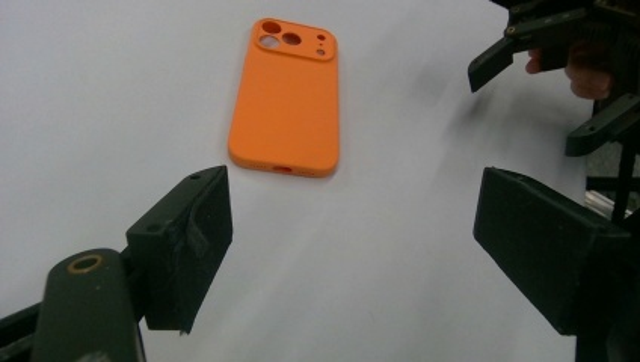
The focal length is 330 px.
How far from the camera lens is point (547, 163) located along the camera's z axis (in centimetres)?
28.3

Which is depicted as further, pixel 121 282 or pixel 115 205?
pixel 115 205

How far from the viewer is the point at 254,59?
0.257 metres

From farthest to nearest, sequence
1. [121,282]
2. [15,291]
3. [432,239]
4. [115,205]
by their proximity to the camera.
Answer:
1. [432,239]
2. [115,205]
3. [15,291]
4. [121,282]

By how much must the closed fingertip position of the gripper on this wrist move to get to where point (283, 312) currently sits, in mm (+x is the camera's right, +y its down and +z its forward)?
(-30, 64, 64)

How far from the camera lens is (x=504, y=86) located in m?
0.327

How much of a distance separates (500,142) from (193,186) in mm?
278

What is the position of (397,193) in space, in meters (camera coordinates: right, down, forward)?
(0.056, 0.009, 0.235)

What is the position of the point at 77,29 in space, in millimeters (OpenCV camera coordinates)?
(-187, -117, 250)

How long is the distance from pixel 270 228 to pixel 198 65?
0.149m

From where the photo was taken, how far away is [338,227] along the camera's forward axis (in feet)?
0.694

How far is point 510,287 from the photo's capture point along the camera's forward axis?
215 mm

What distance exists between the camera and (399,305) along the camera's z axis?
19.3cm

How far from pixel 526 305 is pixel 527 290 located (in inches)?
6.34

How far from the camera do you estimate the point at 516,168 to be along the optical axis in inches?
10.78

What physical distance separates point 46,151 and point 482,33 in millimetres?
420

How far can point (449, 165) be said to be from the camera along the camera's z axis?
0.260m

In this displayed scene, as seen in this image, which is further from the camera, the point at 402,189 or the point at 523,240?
the point at 402,189

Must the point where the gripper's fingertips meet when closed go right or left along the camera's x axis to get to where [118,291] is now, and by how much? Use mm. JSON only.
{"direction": "left", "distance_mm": 45}

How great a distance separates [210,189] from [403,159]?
0.630ft

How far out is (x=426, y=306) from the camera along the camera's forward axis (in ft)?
0.644

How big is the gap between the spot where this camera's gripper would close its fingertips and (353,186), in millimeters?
117

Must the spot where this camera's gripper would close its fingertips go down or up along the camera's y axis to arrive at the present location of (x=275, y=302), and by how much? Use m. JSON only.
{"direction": "down", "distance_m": 0.059}

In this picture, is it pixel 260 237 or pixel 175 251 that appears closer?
pixel 175 251

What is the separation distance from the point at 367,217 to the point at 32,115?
0.224 m

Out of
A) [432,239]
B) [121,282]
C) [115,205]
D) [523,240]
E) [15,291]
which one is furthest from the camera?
[432,239]

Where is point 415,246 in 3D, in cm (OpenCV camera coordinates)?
(6.3, 4.3, 21.6)
